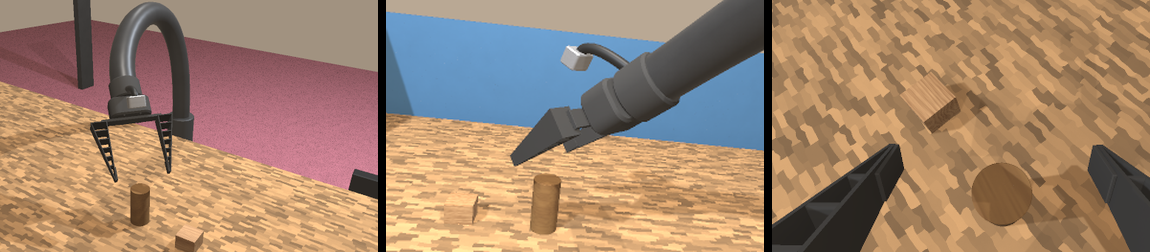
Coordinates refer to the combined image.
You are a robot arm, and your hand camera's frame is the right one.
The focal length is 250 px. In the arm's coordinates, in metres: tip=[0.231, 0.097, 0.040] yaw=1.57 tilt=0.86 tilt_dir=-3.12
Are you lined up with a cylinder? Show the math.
Cylinder: at (1002, 193)
Going straight down, the gripper lands at: (997, 171)
Gap right in the picture ≈ 0.003 m
Gap up in the picture ≈ -0.015 m
Picture right, in the arm's axes = (cos(yaw), sin(yaw)) = (cos(1.57), sin(1.57)) = (0.001, 1.000)
Picture up, in the arm's axes = (-sin(yaw), cos(yaw)) = (-1.000, 0.001)
Move = gap right × picture right + gap up × picture up = 0.003 × (0.001, 1.000) + (-0.015) × (-1.000, 0.001) = (0.015, 0.003) m
Target = tip + move = (0.231, 0.097) + (0.015, 0.003) = (0.246, 0.100) m
Length of the move = √(0.015² + 0.003²) = 0.015 m
Lined up (within 0.02 m)? 0.015 < 0.02, so yes
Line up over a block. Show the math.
Block: at (931, 102)
Going straight down, the gripper lands at: (997, 171)
Gap right in the picture ≈ -0.067 m
Gap up in the picture ≈ 0.083 m
Picture right, in the arm's axes = (cos(yaw), sin(yaw)) = (cos(1.57), sin(1.57)) = (0.001, 1.000)
Picture up, in the arm's axes = (-sin(yaw), cos(yaw)) = (-1.000, 0.001)
Move = gap right × picture right + gap up × picture up = -0.067 × (0.001, 1.000) + 0.083 × (-1.000, 0.001) = (-0.083, -0.067) m
Target = tip + move = (0.231, 0.097) + (-0.083, -0.067) = (0.148, 0.030) m
Length of the move = √((-0.083)² + (-0.067)²) = 0.107 m
Already lined up (within 0.02 m)? 0.107 ≥ 0.02, so no
